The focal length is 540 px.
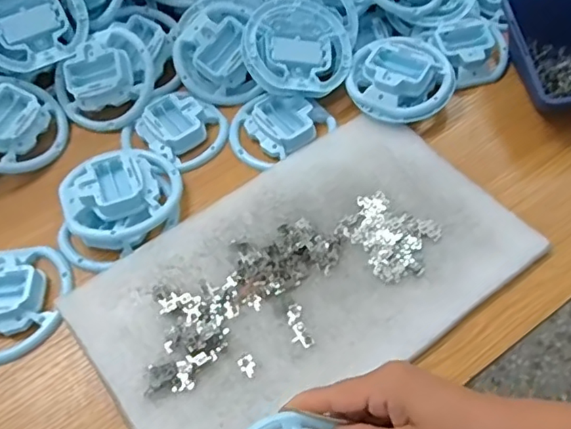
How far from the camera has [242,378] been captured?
39.4cm

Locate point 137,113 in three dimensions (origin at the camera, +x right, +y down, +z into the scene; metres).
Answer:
(-0.144, -0.100, 0.544)

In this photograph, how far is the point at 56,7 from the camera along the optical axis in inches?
21.72

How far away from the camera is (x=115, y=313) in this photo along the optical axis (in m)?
0.44

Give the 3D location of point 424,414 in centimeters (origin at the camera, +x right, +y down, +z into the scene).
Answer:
(7.8, 11.2, 29.6)

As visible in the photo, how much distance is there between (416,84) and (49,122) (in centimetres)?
35.8

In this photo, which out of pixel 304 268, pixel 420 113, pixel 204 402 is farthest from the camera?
pixel 420 113

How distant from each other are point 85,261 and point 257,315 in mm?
155

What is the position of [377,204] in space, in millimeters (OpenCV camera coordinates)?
(81, -9, 461)

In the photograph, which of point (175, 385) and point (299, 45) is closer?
point (175, 385)

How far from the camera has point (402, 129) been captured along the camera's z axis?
50.7 cm

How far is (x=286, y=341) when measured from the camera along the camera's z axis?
405mm

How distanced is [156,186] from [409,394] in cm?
28.4

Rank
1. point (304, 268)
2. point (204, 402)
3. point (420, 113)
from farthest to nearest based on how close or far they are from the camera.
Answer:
point (420, 113) → point (304, 268) → point (204, 402)

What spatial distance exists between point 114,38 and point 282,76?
0.568 ft

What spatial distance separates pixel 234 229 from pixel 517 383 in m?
0.83

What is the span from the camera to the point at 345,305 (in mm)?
417

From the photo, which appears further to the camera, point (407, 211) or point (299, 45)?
point (299, 45)

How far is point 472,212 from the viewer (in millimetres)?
448

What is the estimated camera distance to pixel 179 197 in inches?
19.40

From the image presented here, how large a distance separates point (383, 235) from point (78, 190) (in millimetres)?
259

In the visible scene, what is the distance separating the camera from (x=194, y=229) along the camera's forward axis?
0.47m

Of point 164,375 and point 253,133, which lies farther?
point 253,133
